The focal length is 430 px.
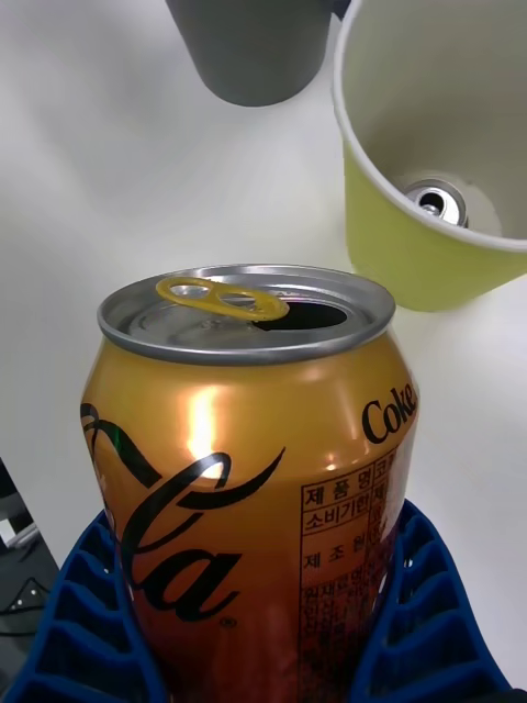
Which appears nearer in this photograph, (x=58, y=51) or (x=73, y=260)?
(x=73, y=260)

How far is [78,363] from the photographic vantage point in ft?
1.587

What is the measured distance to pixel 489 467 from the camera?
1.358 feet

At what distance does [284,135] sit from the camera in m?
0.509

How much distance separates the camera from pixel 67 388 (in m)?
0.479

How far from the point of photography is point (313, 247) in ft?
1.573

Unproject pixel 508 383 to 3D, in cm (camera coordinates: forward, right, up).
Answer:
(42.4, 24.8, -2.9)

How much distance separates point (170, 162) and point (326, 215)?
203mm

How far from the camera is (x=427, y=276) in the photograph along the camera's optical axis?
31.0cm

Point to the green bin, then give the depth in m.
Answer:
[428,253], 0.262 m

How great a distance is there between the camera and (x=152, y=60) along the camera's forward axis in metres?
0.555

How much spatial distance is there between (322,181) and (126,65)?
312mm

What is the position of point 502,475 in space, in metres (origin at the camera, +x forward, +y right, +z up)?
(0.411, 0.234, -0.115)

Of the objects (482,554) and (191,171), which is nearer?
(482,554)

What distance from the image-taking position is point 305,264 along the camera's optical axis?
47.6cm

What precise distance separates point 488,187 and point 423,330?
15.6 centimetres

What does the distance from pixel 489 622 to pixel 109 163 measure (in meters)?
0.641
